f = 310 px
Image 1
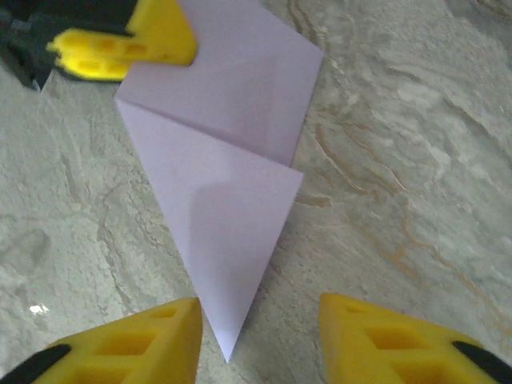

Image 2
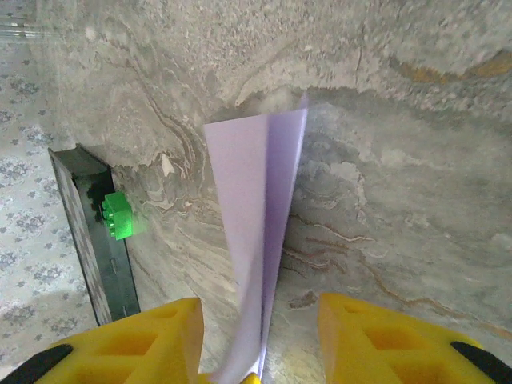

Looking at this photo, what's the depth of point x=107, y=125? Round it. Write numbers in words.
thirty-five centimetres

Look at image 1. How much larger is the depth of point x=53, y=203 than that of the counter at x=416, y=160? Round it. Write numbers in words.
four centimetres

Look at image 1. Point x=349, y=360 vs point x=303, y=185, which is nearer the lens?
point x=349, y=360

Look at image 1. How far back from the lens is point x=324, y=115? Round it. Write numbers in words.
nineteen centimetres

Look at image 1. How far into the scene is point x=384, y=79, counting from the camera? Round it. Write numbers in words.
nineteen centimetres

